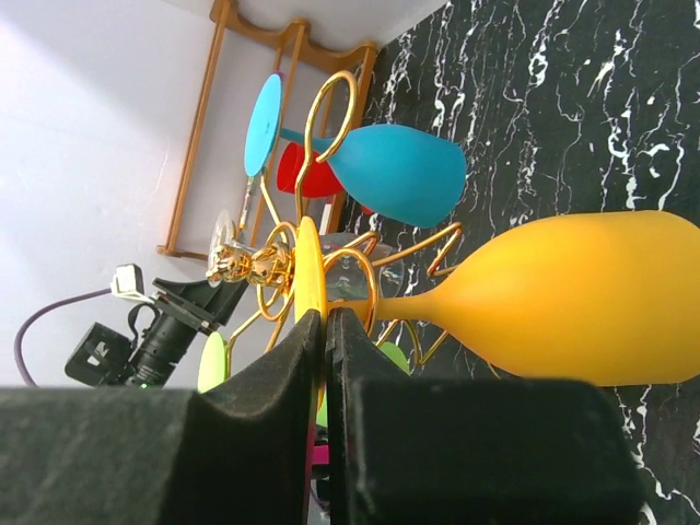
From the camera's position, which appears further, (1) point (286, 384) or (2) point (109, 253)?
(2) point (109, 253)

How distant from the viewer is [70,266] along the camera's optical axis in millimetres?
787

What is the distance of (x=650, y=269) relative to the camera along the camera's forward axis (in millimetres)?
164

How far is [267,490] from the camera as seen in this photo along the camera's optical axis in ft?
0.207

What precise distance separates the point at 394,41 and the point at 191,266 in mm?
594

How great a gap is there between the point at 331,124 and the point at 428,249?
473 mm

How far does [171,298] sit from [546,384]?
1.909 feet

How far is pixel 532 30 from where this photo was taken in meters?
0.510

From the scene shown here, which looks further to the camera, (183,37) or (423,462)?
(183,37)

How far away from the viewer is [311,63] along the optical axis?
0.946 meters

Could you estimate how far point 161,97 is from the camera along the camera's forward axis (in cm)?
84.1

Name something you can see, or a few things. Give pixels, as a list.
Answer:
- orange-yellow glass [580, 295]

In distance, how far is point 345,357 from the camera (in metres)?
0.093

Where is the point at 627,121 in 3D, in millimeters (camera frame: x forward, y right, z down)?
(394, 256, -134)

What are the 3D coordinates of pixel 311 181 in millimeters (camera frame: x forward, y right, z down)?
(685, -63, -136)

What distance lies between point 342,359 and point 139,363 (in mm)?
522

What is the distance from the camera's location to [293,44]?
86.8 cm

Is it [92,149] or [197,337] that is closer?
[92,149]
